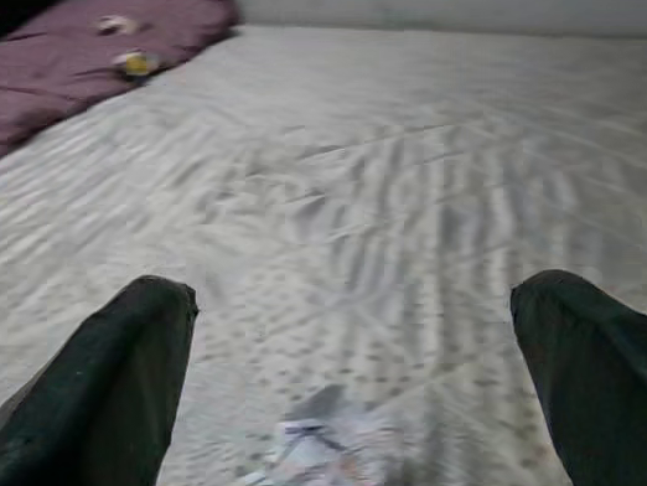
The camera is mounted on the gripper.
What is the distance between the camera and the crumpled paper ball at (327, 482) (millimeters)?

258

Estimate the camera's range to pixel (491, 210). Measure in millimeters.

535

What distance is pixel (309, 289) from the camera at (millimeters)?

427

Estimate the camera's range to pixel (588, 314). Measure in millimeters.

77

